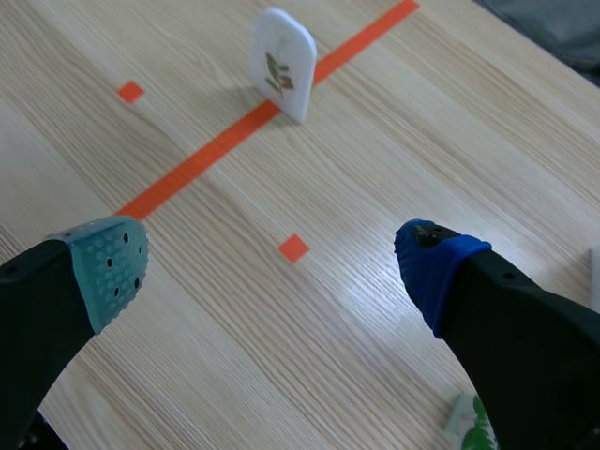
depth from camera for the surface at (344, 174)
(a) 67.5 cm
(b) 34.4 cm
b
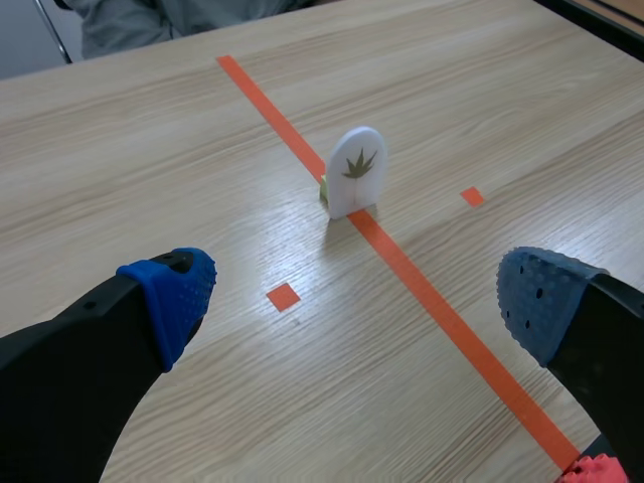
depth from camera for the surface at (539, 265)
(a) 5.7 cm
(b) 9.4 cm
b
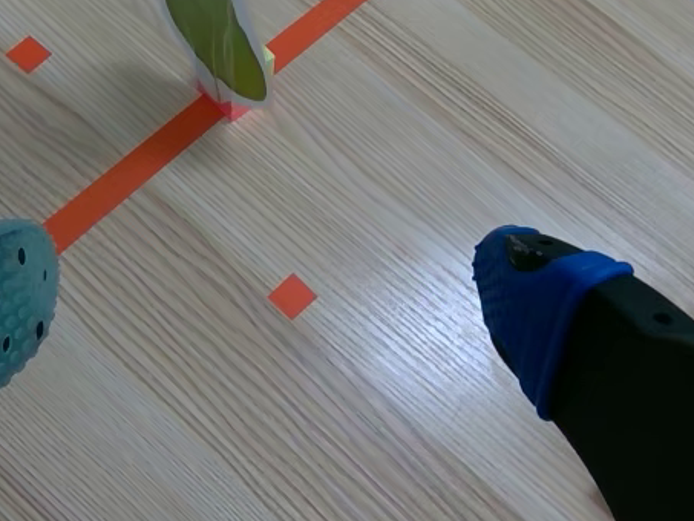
depth from camera for the surface at (236, 313)
(a) 32.3 cm
(b) 113.3 cm
(c) 74.6 cm
(d) 49.1 cm
a
